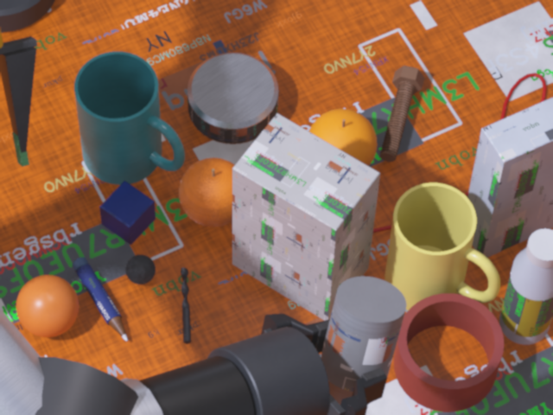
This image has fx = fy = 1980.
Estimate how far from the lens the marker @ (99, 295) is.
1.76 meters

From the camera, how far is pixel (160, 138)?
1.82 meters

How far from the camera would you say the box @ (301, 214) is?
1.63 meters

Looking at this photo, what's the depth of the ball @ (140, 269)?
1.76 meters

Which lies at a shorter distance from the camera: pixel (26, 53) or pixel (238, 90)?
Pixel (26, 53)

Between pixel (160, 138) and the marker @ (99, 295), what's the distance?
0.16 meters

